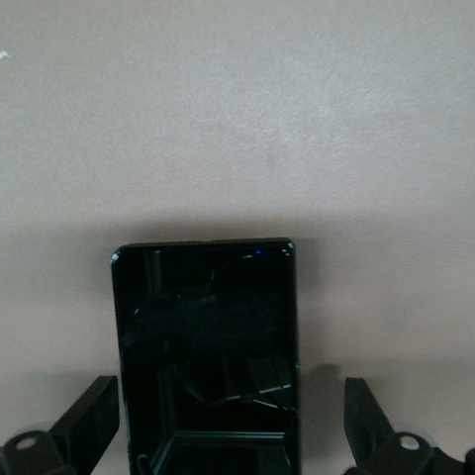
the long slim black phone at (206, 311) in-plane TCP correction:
left 0.7 cm, up 4.0 cm
